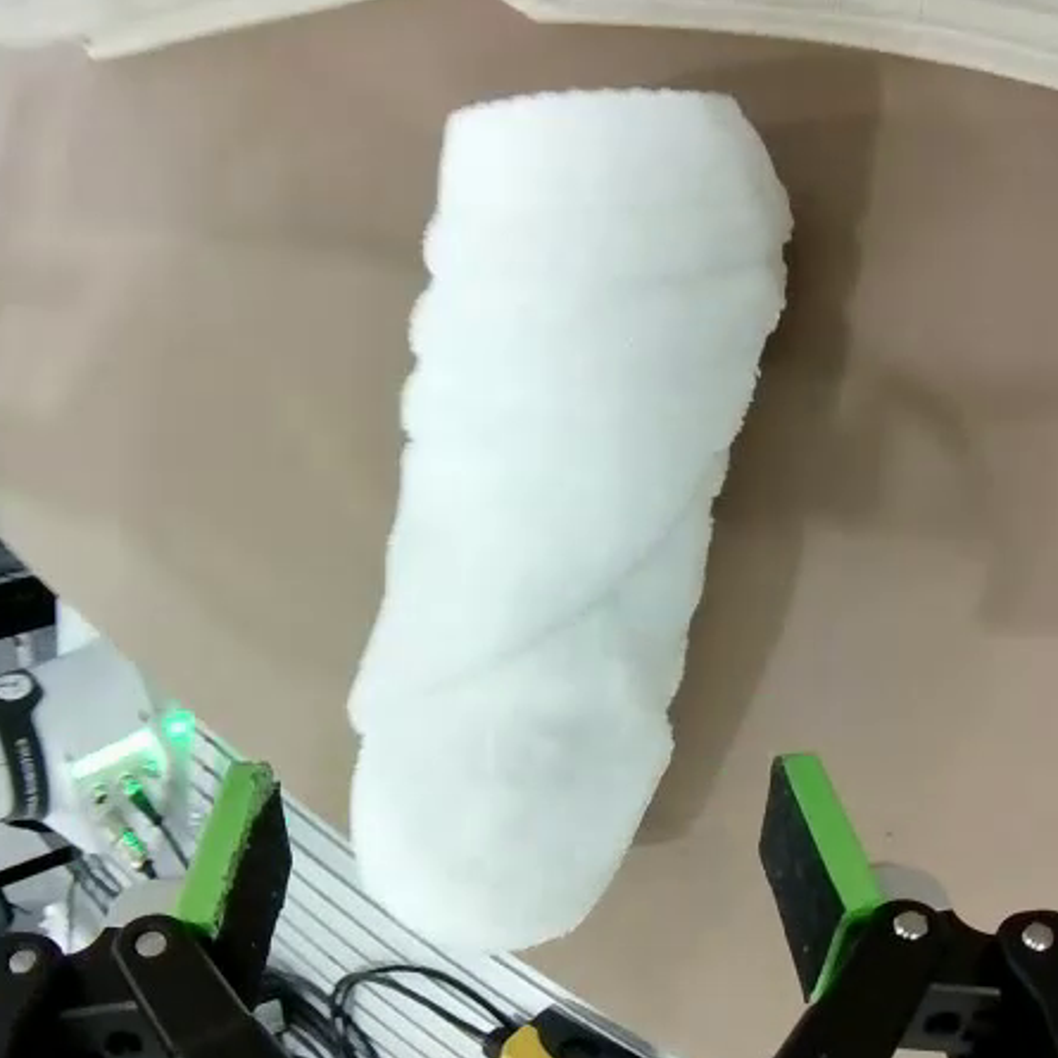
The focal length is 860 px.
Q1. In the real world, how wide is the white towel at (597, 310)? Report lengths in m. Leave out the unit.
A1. 0.068

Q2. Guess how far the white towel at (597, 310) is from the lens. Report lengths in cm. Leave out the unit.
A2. 15.4

